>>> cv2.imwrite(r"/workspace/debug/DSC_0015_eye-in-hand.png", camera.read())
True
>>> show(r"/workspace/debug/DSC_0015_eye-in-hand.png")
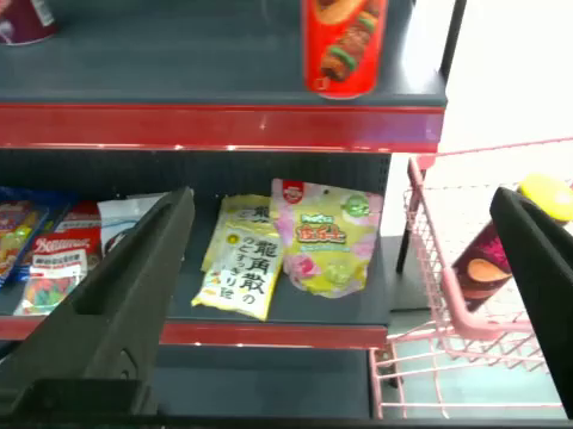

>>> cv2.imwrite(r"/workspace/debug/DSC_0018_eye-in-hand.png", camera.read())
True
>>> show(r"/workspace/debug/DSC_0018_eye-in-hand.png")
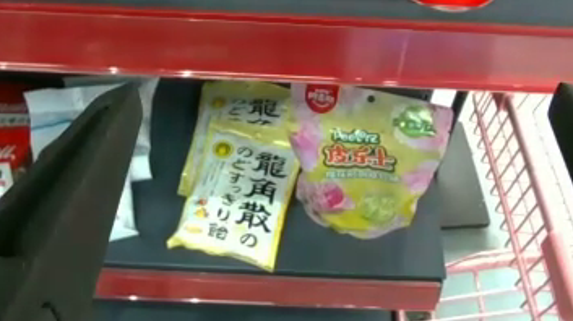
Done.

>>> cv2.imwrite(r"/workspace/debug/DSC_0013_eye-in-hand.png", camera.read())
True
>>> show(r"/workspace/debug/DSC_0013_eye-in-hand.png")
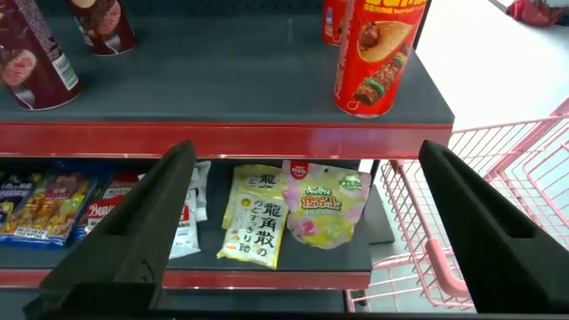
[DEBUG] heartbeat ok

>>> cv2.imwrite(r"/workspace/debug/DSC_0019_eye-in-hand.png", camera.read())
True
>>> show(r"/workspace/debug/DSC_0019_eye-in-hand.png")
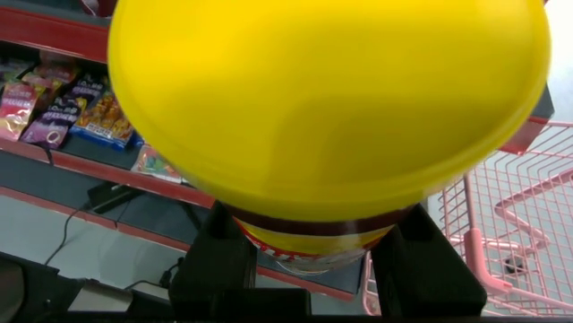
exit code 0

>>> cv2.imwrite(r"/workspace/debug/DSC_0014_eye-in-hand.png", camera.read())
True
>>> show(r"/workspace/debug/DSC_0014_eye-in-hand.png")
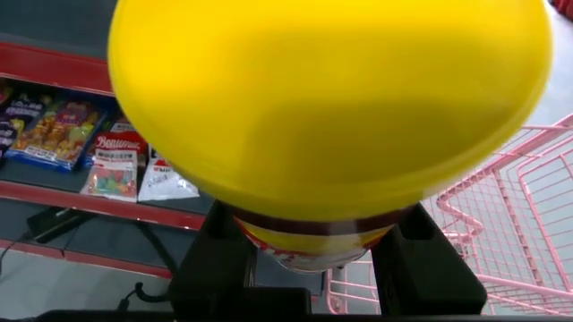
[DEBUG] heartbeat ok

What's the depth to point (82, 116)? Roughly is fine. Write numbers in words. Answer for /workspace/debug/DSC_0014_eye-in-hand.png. Seventy-four centimetres
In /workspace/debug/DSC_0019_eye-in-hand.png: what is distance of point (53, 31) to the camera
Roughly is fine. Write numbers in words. Thirty-five centimetres
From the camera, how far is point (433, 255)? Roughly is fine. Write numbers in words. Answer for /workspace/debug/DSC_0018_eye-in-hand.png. Sixty-six centimetres
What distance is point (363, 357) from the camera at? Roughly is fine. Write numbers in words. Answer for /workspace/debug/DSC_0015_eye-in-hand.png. Ninety-nine centimetres
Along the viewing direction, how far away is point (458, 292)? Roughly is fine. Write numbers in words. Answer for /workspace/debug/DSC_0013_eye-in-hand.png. Thirty-nine centimetres
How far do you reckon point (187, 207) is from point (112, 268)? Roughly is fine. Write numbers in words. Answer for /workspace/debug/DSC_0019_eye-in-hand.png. Thirty-six centimetres
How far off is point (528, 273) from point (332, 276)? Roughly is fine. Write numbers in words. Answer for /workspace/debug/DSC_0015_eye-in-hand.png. Fifty-five centimetres
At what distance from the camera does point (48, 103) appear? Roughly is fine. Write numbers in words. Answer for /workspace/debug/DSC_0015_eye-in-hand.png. Thirty-seven centimetres
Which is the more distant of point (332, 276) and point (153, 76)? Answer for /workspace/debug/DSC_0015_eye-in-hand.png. Point (332, 276)
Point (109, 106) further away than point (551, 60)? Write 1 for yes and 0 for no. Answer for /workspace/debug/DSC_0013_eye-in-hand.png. 0
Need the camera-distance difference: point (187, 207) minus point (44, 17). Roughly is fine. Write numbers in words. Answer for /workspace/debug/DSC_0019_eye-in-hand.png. Seventy-three centimetres
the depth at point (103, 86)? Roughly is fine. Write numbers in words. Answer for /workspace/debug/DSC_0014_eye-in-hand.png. Thirty-four centimetres
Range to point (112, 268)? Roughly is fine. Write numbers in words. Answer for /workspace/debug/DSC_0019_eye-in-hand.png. One hundred eight centimetres
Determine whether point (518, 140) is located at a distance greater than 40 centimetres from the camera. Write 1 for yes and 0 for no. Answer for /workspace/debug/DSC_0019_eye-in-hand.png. 0
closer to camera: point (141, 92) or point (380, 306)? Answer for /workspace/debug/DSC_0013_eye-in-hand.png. Point (141, 92)
